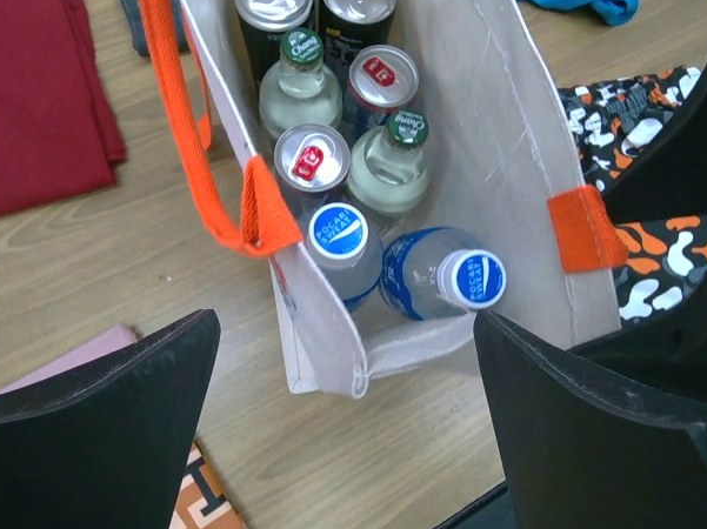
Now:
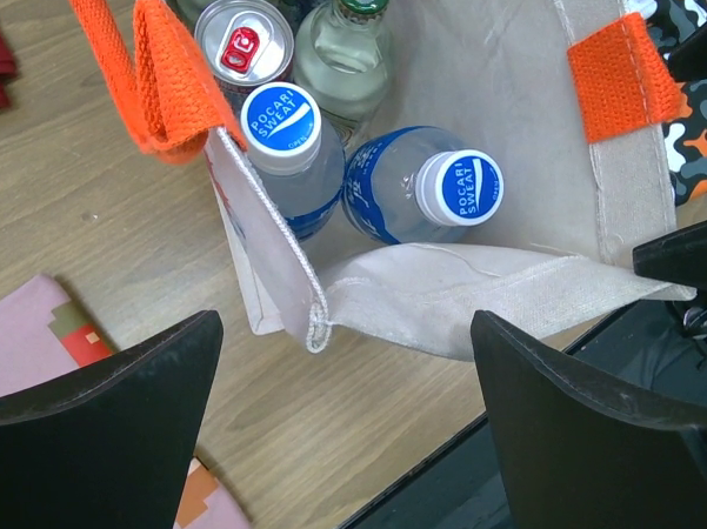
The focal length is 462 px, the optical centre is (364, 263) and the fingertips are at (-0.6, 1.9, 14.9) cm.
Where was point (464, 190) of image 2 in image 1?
[474, 280]
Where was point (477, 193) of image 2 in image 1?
[484, 283]
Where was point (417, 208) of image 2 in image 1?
[437, 292]
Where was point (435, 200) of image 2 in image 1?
[451, 287]
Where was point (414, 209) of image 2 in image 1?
[435, 293]
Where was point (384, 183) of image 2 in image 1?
[413, 271]
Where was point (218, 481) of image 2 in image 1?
[244, 525]
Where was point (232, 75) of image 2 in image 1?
[299, 182]
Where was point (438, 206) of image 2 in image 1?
[453, 292]
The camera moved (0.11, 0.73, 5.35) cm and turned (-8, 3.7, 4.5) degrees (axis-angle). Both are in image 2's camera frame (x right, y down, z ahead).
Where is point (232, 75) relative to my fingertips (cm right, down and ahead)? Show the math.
Same point in image 1: (299, 182)
Lens distortion: small
Corrected for the turn = (299, 182) rotated by (8, -3.7, -4.5) degrees = (256, 119)
Shift in y = 119 - 75 = 44 px
Pixels from centre = 119 - 263 = -144 px
Depth = (focal length × move down - pixels from centre × move ahead) / shift = (462 × 0.73 - (-144) × 5.35) / 44 = (337.26 - (-770.4)) / 44 = 1107.66 / 44 = 25.2 cm
Right of the camera = (x - centre x) × depth / focal length = (232 - 364) × 25.2 / 462 = -7.2 cm
Down from the camera = (y - centre y) × depth / focal length = (75 - 263) × 25.2 / 462 = -10.3 cm
From the fingertips = (right, down, depth) - fingertips = (-7.2, -10.3, 25.2) - (-0.6, 1.9, 14.9) = (-6.6, -12.2, 10.3) cm
If I closed now, would that point be between the fingertips? no
